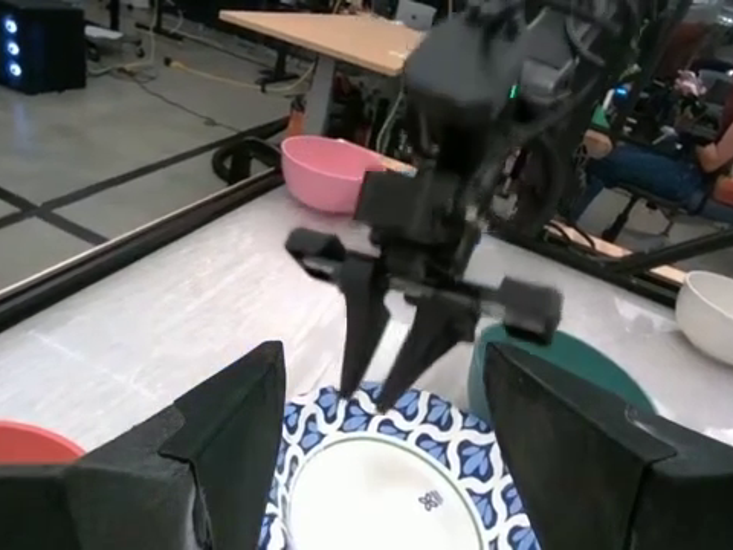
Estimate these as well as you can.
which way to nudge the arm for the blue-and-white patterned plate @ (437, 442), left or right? right
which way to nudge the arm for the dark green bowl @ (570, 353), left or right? right
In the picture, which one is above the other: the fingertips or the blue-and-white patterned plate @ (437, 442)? the fingertips
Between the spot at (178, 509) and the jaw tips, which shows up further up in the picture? the jaw tips
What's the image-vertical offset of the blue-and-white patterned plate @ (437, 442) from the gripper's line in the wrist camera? down by 189 mm
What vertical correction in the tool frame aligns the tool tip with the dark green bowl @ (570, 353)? down by 167 mm
